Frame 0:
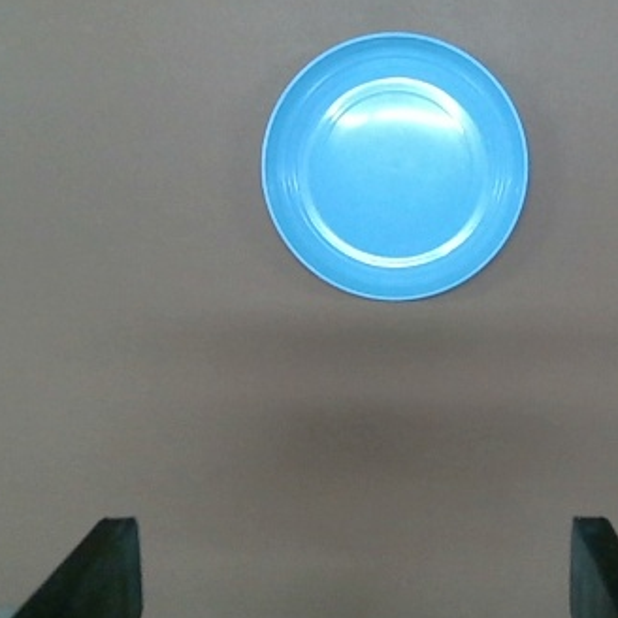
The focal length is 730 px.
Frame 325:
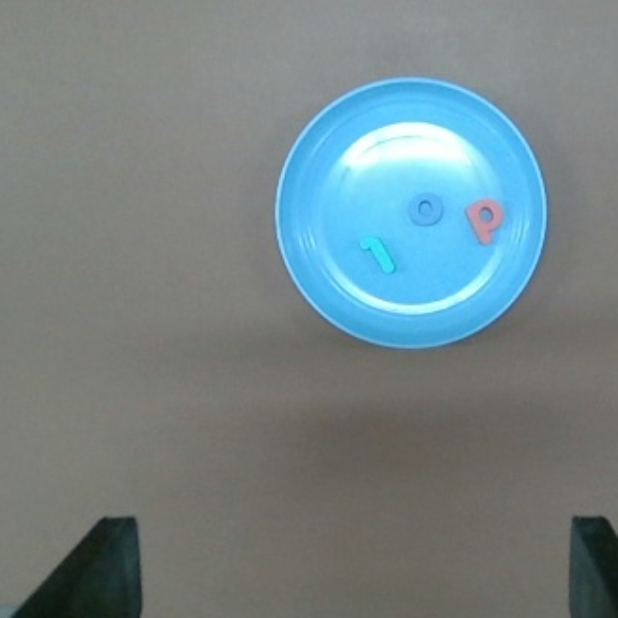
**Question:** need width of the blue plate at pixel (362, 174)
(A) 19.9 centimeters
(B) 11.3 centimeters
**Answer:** A

